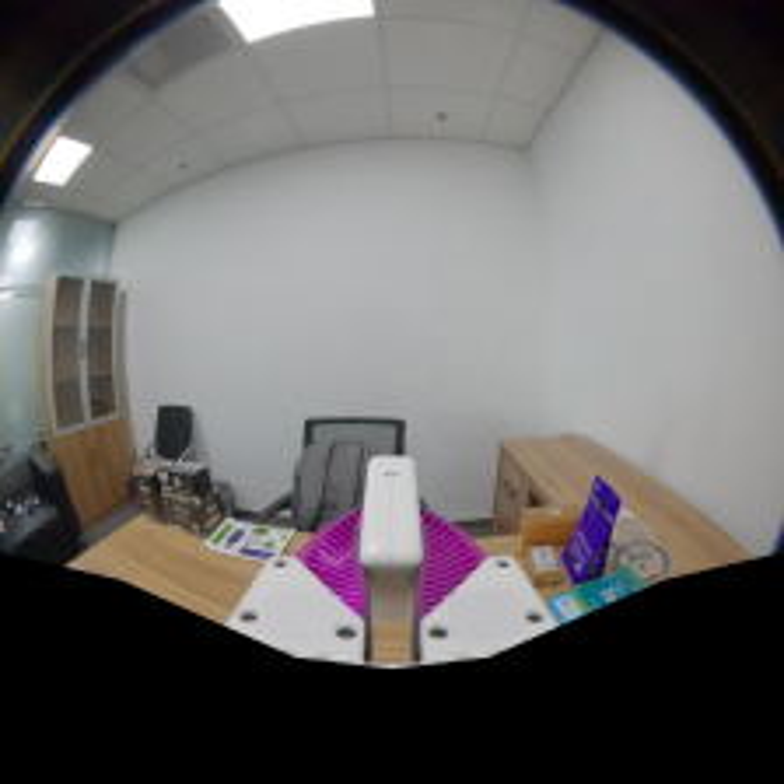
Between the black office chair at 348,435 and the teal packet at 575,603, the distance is 1.007 metres.
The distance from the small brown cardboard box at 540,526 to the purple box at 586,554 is 0.133 metres.
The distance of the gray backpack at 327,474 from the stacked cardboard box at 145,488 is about 0.634 metres.
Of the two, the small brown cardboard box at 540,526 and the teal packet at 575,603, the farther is the small brown cardboard box.
